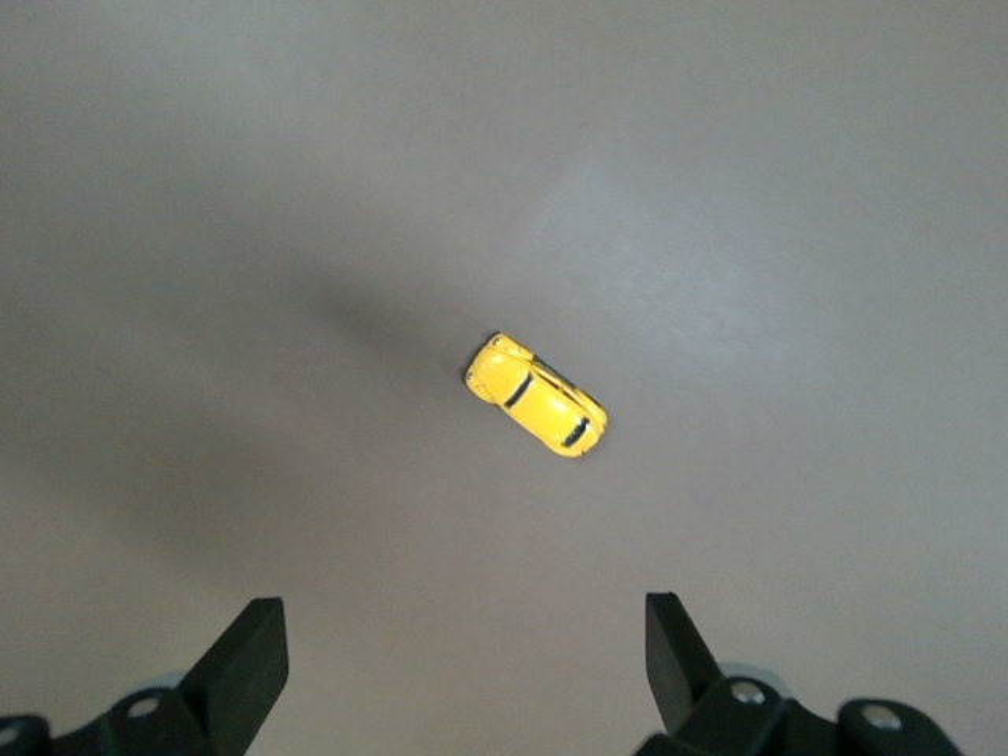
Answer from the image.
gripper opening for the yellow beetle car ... 4.4 cm
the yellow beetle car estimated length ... 10.2 cm
